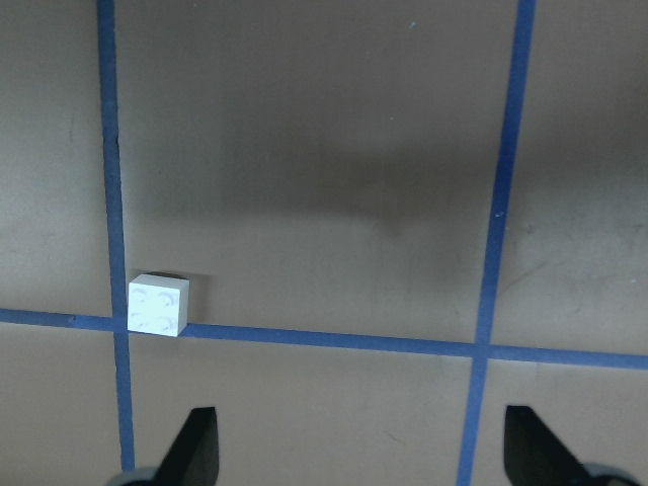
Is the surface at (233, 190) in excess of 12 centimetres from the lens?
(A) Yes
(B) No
A
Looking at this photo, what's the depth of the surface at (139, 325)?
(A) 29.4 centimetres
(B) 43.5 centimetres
A
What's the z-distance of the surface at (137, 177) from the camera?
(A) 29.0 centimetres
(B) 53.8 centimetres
A
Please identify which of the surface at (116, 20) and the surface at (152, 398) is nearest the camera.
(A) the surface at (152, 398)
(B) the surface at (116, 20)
B
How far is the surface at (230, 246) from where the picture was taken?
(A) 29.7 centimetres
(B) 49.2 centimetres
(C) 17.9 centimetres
A
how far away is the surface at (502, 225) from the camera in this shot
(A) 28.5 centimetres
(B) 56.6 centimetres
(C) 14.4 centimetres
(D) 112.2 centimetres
A
